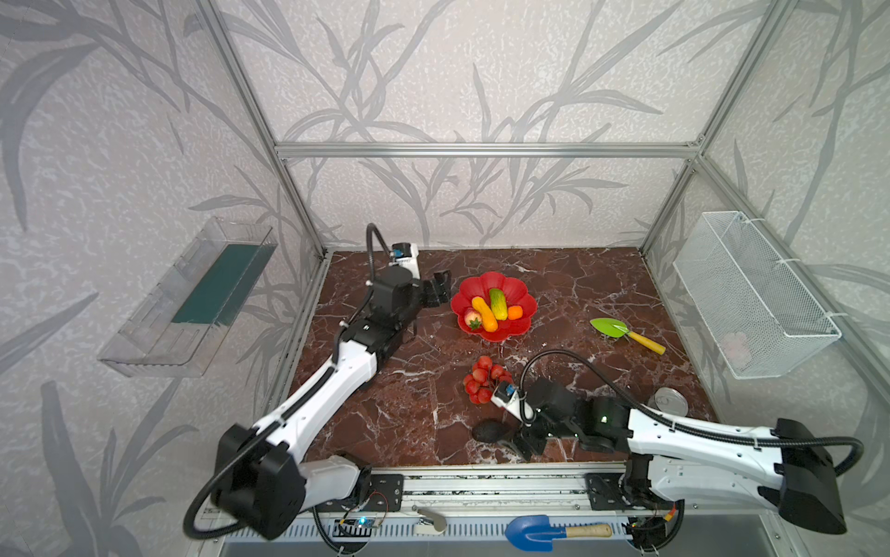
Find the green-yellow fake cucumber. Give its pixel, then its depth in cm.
(498, 299), 104.4 cm
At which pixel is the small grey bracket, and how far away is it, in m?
(431, 522), 0.712 m
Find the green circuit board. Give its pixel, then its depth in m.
(345, 527), 0.742 m
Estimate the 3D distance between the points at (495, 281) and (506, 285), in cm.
4.1
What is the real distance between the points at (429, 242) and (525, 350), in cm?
54.1
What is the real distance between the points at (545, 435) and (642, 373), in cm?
45.1
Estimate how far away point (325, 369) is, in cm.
50.3
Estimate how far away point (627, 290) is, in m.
1.133
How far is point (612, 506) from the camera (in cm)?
74.0
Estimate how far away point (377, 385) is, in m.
0.921
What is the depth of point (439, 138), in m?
0.958
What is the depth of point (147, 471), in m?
0.609
